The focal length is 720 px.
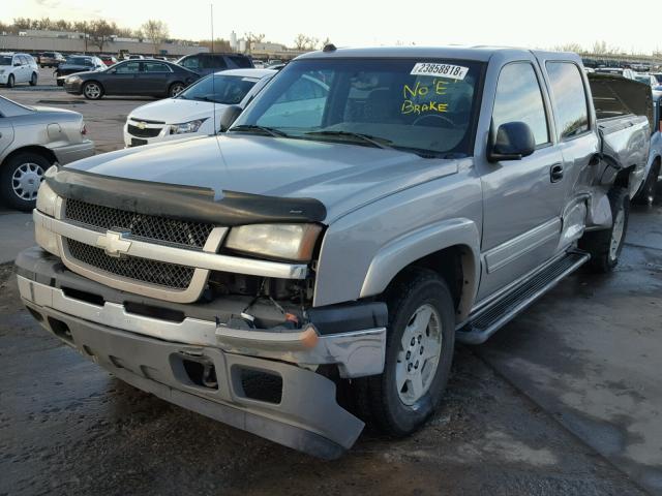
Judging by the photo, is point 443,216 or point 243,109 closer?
point 443,216

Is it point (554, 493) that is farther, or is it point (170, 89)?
point (170, 89)

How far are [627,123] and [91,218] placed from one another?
5.48m

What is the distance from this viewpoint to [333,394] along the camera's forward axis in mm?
2875

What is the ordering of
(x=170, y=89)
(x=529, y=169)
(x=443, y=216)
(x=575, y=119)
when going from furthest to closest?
1. (x=170, y=89)
2. (x=575, y=119)
3. (x=529, y=169)
4. (x=443, y=216)

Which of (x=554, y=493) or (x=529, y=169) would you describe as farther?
(x=529, y=169)

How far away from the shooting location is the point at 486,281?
159 inches

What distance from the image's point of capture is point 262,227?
279 cm

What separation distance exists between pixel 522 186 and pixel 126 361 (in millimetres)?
2516

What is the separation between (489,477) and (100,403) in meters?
2.05

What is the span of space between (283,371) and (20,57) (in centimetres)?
3625

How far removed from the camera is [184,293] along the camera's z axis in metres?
2.87

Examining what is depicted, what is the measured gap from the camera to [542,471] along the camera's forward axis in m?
3.29

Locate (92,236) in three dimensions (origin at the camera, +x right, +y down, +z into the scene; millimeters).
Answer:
(-1046, -52, 3143)

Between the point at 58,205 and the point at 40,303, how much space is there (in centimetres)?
47

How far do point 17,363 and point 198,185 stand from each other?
2087 mm

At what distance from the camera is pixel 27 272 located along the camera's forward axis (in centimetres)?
346

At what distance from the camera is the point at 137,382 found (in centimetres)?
327

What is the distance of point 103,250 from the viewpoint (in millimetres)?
3137

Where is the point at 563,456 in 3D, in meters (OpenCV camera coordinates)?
(1.12, 1.00, 3.45)

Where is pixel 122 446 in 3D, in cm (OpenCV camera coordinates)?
(-99, 94, 339)

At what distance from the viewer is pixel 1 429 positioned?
352 centimetres

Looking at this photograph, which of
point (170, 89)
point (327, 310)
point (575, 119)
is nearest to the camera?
point (327, 310)
